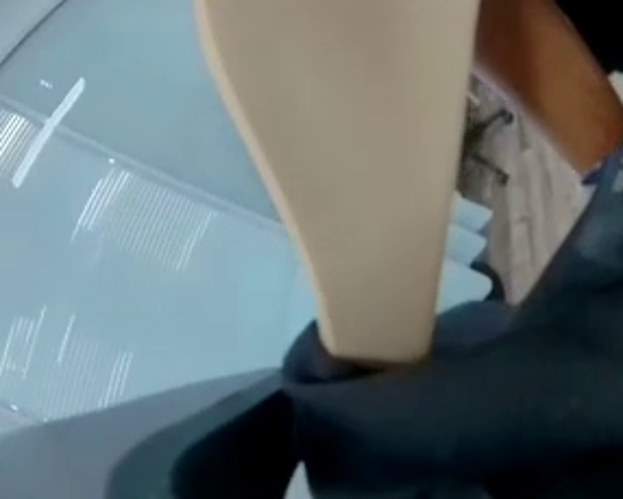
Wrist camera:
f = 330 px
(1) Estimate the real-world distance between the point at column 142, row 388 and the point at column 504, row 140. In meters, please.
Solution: 2.130 m.
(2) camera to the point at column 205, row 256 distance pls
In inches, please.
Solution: 59.7 in.
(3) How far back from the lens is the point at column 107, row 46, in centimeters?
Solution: 141.9 cm.
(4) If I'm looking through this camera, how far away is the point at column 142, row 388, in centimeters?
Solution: 132.2 cm.
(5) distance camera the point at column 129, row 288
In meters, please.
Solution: 1.365 m.
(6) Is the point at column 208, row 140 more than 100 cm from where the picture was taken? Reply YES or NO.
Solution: YES.
